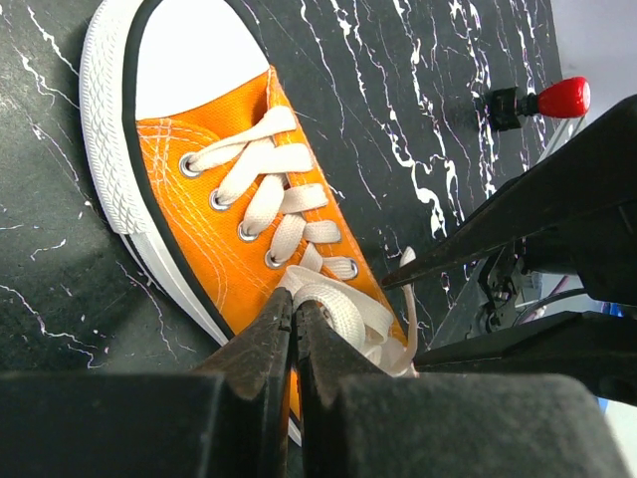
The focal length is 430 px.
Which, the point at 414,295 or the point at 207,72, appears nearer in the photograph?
the point at 207,72

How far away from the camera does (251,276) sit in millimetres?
174

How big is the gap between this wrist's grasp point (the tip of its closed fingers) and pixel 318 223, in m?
0.039

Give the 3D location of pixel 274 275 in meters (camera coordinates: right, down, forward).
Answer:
(-0.019, 0.015, 0.180)

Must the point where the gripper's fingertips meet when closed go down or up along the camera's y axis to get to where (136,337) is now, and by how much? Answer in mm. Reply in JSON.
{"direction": "down", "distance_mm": 22}

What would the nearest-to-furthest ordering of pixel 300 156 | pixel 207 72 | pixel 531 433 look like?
pixel 531 433
pixel 207 72
pixel 300 156

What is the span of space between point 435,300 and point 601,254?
0.685 feet

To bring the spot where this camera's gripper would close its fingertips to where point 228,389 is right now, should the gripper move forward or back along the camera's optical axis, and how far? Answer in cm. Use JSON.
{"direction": "back", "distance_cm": 11.1}

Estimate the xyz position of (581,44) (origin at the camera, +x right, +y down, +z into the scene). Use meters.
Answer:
(0.348, -0.257, 0.582)

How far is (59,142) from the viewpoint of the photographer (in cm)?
15.5

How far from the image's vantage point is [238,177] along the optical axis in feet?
0.525

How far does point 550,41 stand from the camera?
549 mm

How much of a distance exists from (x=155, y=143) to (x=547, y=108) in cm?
38.0

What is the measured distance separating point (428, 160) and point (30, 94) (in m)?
0.273

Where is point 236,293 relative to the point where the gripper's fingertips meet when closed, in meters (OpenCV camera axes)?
(-0.024, 0.003, 0.023)

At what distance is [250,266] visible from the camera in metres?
0.173

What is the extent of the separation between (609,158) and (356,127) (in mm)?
184

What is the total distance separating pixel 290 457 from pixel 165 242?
0.303 ft

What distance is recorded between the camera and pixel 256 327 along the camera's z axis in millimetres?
105

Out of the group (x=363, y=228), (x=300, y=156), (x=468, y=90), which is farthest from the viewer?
(x=468, y=90)

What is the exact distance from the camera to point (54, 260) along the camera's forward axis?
155 mm

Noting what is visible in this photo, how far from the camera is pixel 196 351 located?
0.655ft

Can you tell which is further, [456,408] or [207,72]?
[207,72]

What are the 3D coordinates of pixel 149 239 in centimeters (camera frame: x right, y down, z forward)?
(-6.3, 0.0, 15.8)

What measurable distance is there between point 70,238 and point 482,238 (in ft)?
0.497

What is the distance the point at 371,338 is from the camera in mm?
178

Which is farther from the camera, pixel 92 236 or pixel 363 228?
pixel 363 228
